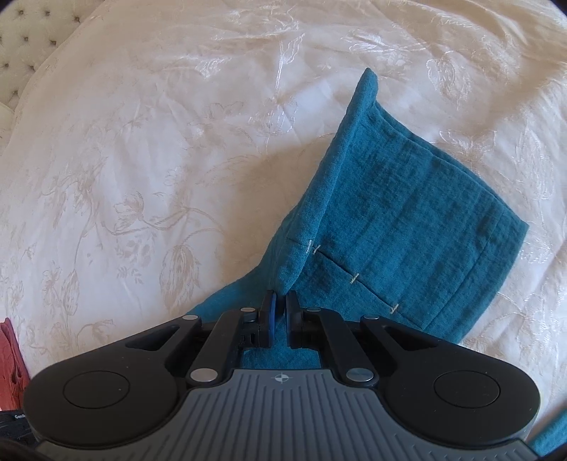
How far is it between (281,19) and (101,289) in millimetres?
431

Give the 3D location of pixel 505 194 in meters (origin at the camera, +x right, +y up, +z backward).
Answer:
(0.182, 0.034, -0.153)

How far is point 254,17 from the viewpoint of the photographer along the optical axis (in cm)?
30.9

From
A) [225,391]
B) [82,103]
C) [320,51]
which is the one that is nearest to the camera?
[225,391]

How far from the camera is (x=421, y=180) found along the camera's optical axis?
178mm

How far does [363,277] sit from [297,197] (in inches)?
3.23

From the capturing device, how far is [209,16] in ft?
1.170

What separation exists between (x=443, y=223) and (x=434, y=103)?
11.6 cm

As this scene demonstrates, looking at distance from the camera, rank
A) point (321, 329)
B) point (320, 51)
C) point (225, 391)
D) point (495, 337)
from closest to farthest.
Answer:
point (225, 391) → point (321, 329) → point (495, 337) → point (320, 51)

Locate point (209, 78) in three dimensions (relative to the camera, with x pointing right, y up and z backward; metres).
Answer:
(-0.091, 0.203, -0.286)

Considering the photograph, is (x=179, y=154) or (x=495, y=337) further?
(x=179, y=154)

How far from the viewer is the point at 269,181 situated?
0.221 m

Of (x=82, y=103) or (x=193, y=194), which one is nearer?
(x=193, y=194)

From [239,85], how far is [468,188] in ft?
0.843

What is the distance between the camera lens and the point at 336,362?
61 millimetres

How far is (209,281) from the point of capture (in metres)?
0.212

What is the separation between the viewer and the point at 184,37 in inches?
13.96

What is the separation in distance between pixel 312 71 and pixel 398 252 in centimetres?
20.4

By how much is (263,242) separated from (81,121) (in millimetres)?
491

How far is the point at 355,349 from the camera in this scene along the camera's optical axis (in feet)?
0.220

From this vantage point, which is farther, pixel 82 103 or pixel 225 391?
pixel 82 103

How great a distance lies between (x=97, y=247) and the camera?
0.264m

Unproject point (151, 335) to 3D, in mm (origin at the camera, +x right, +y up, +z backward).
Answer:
(-43, -33, -75)
